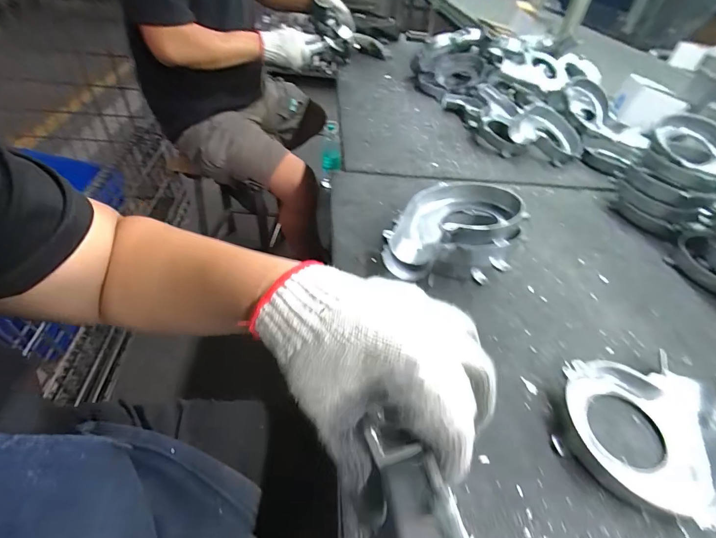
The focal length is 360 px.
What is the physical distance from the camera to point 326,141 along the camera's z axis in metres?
1.70

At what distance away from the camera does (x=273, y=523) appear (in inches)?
20.55

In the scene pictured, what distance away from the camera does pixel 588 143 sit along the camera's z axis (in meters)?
0.84

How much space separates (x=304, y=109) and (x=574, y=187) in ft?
2.94

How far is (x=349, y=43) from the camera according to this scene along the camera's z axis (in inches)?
41.60

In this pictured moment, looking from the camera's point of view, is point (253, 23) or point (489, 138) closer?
point (489, 138)

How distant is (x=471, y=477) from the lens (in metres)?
0.32

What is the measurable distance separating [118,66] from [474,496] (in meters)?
1.46

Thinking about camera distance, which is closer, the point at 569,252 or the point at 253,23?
the point at 569,252

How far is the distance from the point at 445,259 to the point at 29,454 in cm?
40.1

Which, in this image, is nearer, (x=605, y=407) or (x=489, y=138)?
(x=605, y=407)

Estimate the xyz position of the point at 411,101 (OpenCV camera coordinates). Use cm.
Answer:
(15.0, -46.0, 99.5)

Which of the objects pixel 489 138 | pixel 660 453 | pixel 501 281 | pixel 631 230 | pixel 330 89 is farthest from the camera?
pixel 330 89

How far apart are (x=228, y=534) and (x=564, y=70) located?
3.782 ft

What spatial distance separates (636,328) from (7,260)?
2.117 ft

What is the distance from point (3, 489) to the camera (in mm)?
185

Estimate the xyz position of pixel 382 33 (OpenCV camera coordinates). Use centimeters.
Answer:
(9.1, -86.2, 133.0)

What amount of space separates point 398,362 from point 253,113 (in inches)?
42.02

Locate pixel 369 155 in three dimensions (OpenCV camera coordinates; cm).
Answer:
(2.4, -22.6, 72.3)

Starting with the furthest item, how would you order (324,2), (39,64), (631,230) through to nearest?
(39,64) > (324,2) > (631,230)

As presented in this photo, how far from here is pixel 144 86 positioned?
2.947ft

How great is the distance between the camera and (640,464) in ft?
1.12

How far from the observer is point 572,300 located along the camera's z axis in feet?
1.63
